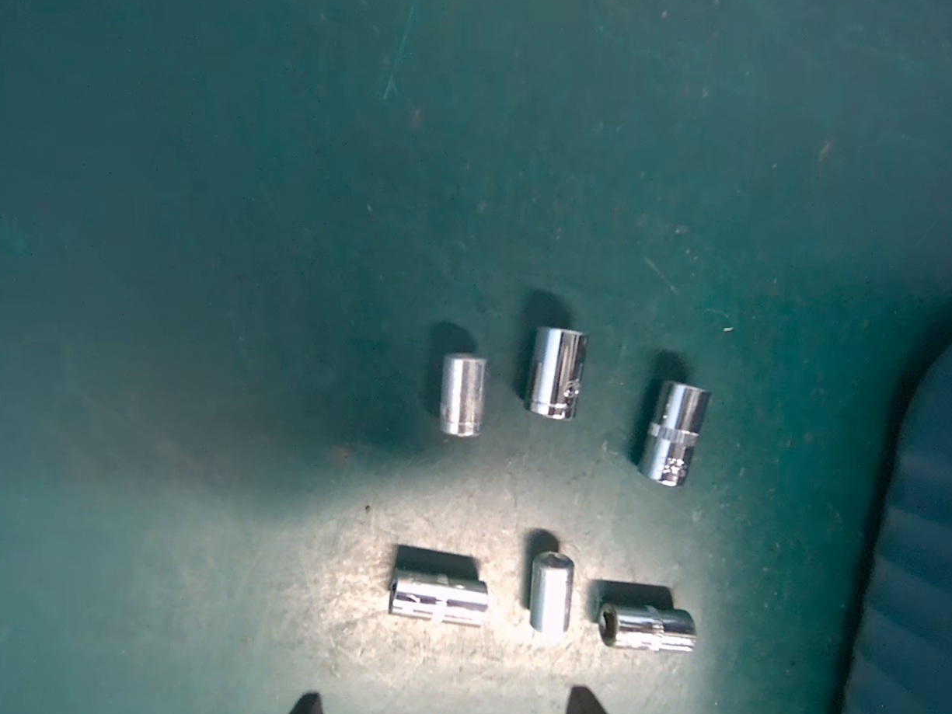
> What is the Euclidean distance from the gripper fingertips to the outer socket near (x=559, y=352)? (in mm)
71mm
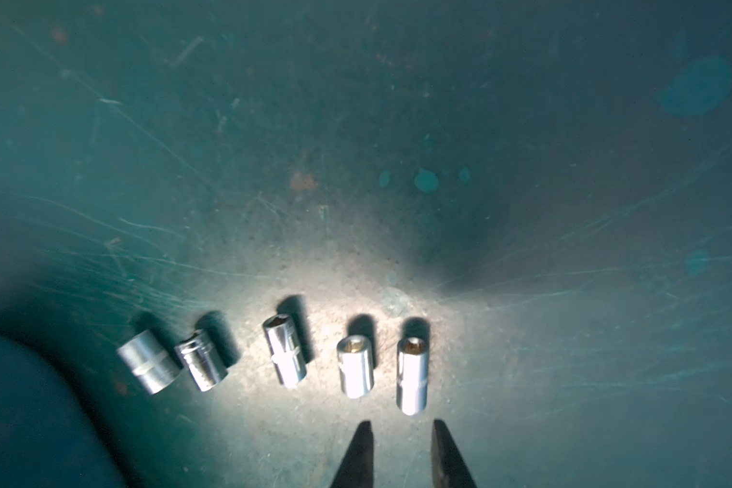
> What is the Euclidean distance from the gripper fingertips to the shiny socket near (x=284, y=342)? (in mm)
59mm
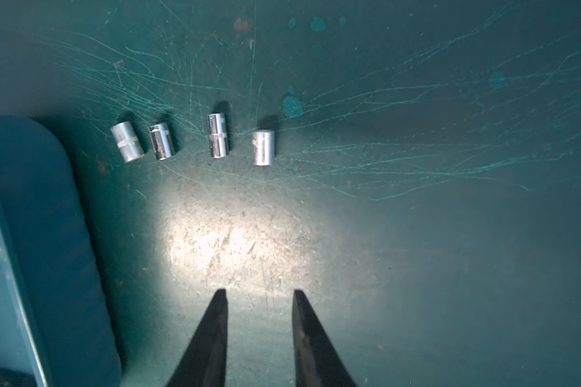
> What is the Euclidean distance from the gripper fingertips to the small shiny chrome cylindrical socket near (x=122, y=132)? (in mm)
132mm
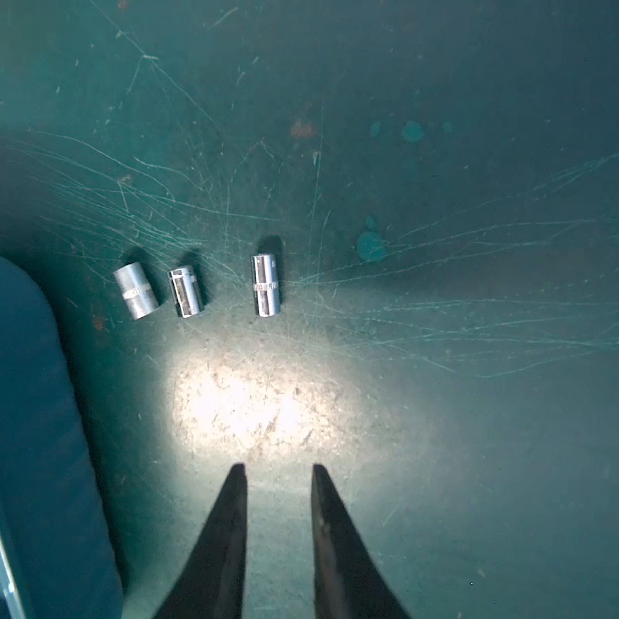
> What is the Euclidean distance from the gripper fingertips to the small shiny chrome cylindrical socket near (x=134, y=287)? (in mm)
105mm
